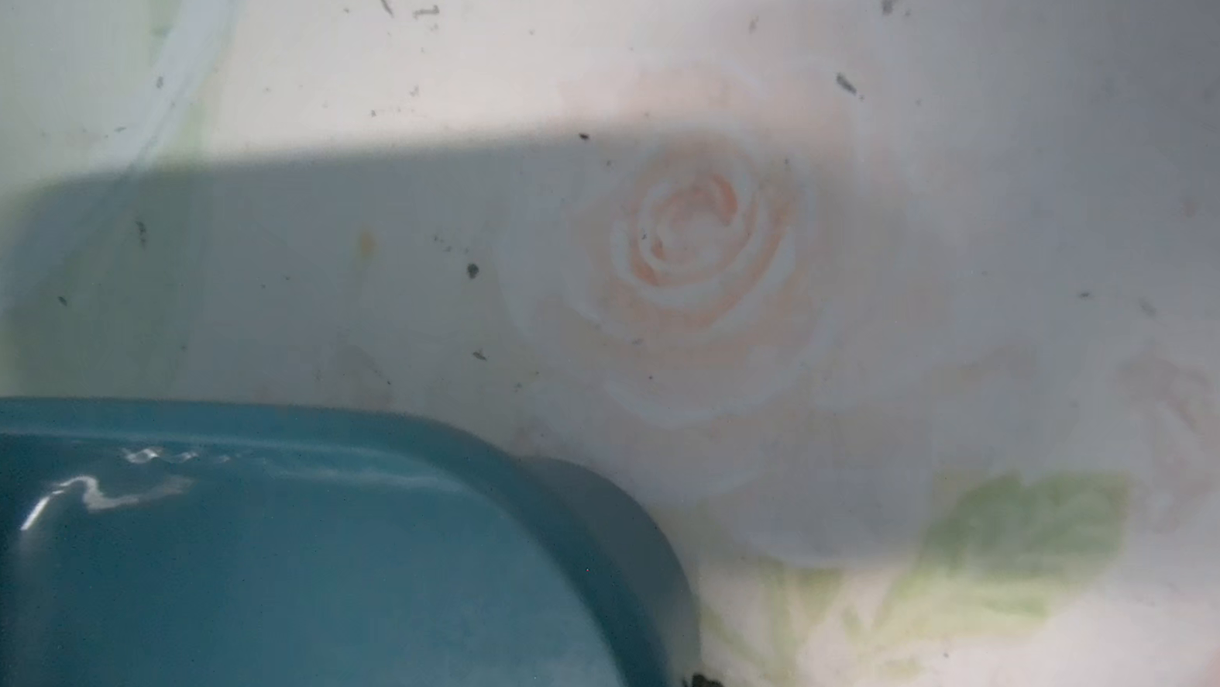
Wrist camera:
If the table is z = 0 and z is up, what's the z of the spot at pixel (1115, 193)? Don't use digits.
zero inches

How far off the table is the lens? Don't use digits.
five inches

